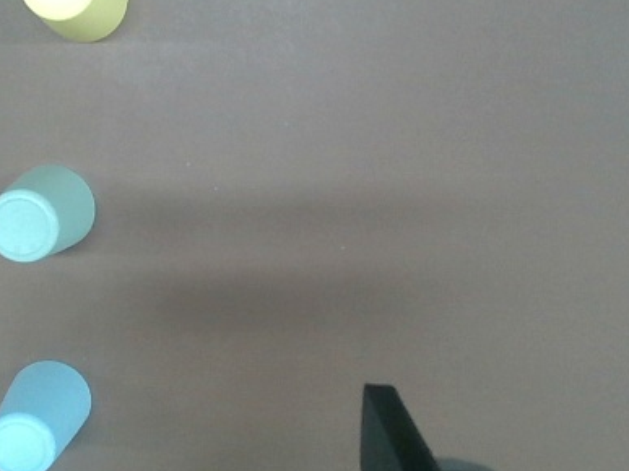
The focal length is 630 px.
The light blue cup at (x=43, y=215), left or right of the fingertips, and how much (cm)? Format: JSON Count right as positive. Answer: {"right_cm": -12.1}
What's the depth of the light blue cup at (x=43, y=215) in this frame (cm)? Format: JSON Answer: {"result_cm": 46.6}
